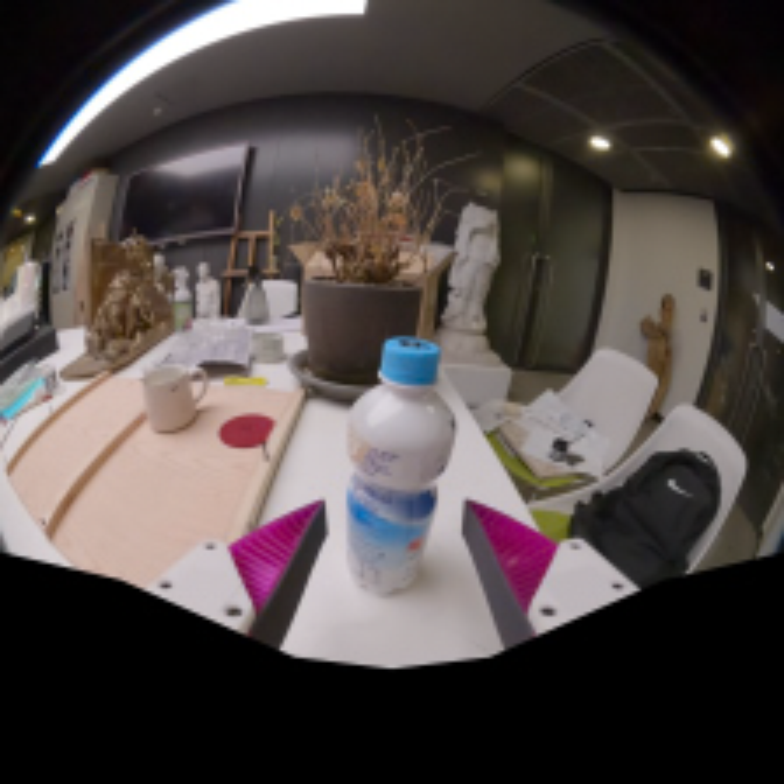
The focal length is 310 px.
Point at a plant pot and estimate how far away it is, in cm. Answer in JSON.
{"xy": [348, 323], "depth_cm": 48.9}
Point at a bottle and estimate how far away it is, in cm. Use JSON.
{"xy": [400, 432], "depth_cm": 15.7}
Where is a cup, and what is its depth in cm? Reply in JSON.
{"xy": [169, 400], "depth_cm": 35.7}
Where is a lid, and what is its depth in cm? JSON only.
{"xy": [407, 362], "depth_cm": 15.3}
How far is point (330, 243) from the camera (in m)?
0.534
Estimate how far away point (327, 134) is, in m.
1.876
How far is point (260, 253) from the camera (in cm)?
225.8
